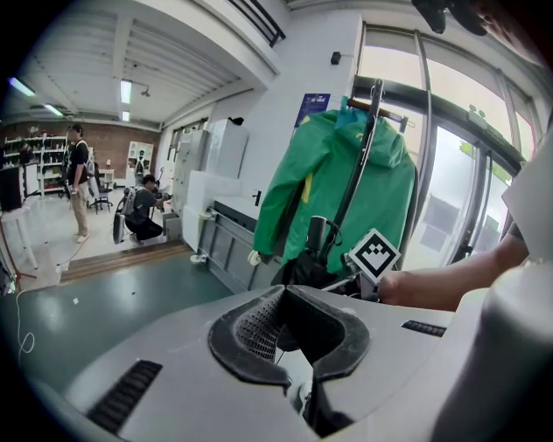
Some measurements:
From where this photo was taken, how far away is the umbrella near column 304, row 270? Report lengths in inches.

8.9

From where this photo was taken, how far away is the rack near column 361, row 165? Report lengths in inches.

10.6

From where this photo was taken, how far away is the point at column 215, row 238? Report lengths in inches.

53.4

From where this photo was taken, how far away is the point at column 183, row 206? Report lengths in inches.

70.8

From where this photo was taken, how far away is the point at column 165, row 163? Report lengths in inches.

141.7

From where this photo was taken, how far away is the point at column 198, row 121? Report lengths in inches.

117.5

